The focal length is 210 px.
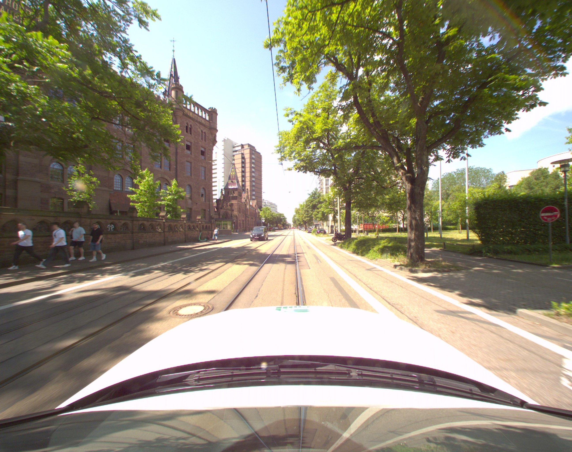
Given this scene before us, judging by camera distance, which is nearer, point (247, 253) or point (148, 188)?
point (247, 253)

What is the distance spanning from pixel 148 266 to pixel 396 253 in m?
11.3

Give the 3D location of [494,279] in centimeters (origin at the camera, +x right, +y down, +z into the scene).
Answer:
(592, 155, 621)

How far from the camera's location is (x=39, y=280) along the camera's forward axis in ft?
22.8

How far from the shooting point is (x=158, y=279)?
6.47 m

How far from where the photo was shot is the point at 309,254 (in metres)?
12.1

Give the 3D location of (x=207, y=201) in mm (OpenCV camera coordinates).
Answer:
(-14864, -4108, 38519)

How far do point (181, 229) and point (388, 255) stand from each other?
1903cm

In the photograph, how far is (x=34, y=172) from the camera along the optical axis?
19.8 metres

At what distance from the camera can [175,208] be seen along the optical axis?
891 inches

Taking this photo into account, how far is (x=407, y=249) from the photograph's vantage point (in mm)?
8840

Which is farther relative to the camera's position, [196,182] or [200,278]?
[196,182]

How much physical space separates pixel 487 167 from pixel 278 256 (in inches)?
2244

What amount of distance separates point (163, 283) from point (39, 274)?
5299 mm

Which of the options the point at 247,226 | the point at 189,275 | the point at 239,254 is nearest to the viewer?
the point at 189,275

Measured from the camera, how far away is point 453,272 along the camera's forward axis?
723cm

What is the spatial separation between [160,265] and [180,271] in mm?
2180

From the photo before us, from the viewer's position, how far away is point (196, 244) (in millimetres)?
20523

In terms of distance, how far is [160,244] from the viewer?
57.7ft

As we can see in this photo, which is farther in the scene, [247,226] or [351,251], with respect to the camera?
[247,226]

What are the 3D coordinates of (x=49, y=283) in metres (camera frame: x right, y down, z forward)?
(-7.30, 1.77, 6.50)

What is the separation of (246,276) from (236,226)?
51.8 m

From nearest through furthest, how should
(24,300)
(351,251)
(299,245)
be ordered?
(24,300) < (351,251) < (299,245)
